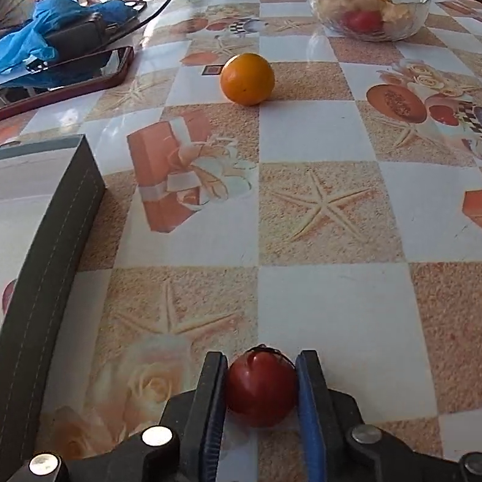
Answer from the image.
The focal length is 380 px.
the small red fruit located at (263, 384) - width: 0.023m
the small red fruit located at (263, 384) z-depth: 0.104m
